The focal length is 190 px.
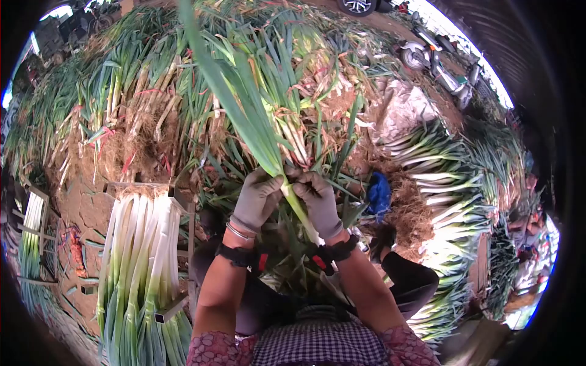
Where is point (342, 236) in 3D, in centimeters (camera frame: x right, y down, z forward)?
(11.6, 11.5, 32.5)

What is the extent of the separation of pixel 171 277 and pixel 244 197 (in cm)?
40.8

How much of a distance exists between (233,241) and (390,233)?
0.798m

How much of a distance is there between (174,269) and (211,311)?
1.117ft

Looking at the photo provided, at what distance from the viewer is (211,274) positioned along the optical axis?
0.948ft

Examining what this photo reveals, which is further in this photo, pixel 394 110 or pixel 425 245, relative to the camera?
pixel 394 110

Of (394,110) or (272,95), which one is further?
(394,110)

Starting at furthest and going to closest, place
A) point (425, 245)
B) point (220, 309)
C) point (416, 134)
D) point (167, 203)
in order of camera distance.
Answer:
point (416, 134), point (425, 245), point (167, 203), point (220, 309)

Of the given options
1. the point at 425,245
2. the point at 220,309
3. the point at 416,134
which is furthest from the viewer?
the point at 416,134

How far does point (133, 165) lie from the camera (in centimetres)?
64.6

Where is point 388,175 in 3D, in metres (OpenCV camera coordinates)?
(0.606, -0.004, 0.927)

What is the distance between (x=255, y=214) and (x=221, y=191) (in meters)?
0.489

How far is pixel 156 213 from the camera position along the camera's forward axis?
46.8cm

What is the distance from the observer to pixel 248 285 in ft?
1.311

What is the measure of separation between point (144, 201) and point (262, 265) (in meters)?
0.428

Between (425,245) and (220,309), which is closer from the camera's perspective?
(220,309)

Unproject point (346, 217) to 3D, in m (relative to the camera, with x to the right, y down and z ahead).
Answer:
(0.251, 0.159, 0.678)

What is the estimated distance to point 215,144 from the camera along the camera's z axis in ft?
2.316

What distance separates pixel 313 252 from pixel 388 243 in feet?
2.045

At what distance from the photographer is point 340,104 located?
0.767m

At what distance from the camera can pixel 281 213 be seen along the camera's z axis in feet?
2.048

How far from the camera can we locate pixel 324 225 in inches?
13.06

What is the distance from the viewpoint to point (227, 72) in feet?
0.999
